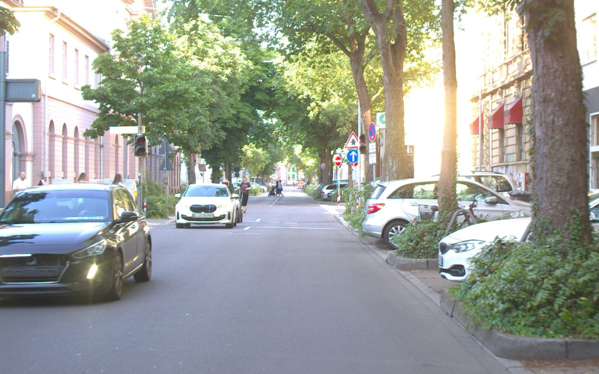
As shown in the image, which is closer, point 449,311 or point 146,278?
point 449,311

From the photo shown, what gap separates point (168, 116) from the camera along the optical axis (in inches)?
1793

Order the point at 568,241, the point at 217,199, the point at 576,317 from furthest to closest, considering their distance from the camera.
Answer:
the point at 217,199, the point at 568,241, the point at 576,317

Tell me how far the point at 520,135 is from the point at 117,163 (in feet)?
103

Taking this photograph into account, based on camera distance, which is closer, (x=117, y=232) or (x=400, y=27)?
(x=117, y=232)

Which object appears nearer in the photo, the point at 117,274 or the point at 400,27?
the point at 117,274

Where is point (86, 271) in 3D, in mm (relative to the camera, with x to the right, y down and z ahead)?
(-2521, 994, 13247)

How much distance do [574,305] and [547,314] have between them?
27 centimetres

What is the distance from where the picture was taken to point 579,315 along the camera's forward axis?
933 cm

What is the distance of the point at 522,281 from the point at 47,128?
44.5 meters

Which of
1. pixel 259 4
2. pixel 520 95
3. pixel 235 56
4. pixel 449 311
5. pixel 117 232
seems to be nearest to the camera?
pixel 449 311

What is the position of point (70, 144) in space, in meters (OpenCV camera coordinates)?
(-11.47, -2.12, 56.16)

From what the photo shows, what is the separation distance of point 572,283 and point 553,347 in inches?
31.9

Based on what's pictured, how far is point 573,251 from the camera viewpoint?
10418mm

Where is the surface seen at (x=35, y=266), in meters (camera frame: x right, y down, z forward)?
(-3.14, 0.94, 13.32)

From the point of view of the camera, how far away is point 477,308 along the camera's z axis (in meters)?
11.2

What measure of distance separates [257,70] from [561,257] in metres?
58.6

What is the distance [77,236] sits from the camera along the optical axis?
44.7 ft

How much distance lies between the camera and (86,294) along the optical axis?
13.3 meters

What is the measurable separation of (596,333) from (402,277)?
8.18 metres

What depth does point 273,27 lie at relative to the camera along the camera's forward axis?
37510 mm

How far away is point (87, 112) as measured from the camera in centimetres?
6055

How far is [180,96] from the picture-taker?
44849mm
